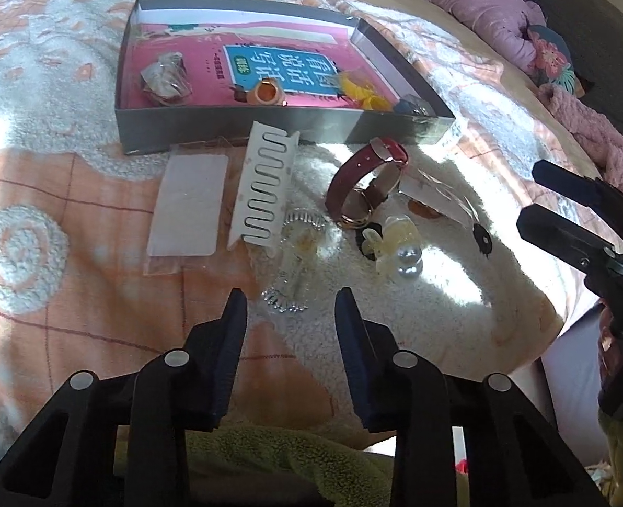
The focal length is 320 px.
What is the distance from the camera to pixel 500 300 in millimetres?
229

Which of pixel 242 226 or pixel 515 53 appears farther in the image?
pixel 515 53

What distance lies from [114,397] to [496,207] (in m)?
0.331

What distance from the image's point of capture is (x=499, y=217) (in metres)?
0.277

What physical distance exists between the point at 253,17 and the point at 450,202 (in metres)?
0.315

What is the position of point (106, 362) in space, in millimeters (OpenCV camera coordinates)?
(-94, 54, 123)

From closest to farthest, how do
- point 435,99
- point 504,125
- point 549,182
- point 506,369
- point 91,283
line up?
point 91,283 → point 549,182 → point 506,369 → point 435,99 → point 504,125

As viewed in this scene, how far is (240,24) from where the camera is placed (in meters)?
0.311

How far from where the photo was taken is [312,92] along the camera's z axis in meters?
0.278

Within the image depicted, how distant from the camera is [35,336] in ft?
0.364

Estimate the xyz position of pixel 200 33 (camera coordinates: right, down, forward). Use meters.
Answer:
(-0.120, -0.240, 0.278)

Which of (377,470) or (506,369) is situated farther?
(506,369)

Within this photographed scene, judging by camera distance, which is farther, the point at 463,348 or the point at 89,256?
the point at 463,348

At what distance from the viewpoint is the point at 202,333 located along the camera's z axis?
0.089 metres

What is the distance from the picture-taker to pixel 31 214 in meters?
0.131

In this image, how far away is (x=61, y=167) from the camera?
0.517 ft

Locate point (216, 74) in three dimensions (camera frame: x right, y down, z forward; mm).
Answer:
(-85, -161, 250)

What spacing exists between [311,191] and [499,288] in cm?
17.4

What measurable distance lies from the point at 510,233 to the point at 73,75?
1.431ft

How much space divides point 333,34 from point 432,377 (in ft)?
1.439

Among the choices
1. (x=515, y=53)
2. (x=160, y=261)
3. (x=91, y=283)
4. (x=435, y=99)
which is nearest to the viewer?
(x=91, y=283)

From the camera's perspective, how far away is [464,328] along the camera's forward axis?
0.677 ft

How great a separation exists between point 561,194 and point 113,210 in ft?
0.985
